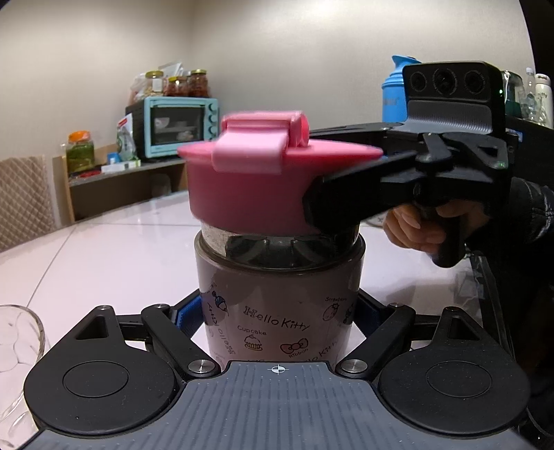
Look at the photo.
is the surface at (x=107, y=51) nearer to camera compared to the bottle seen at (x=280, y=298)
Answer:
no
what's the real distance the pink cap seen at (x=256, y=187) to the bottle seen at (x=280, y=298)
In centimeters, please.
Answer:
4.0 centimeters
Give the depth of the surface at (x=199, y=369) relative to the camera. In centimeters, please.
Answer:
6.3 centimeters
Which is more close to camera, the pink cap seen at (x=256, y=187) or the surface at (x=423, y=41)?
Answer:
the pink cap seen at (x=256, y=187)
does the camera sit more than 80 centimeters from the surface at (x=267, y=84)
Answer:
yes
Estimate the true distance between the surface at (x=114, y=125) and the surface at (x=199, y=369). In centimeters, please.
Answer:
137.0 centimeters
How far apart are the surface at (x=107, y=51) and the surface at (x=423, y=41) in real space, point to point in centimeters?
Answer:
142.9 centimeters
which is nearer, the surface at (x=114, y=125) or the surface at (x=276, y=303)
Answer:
the surface at (x=276, y=303)
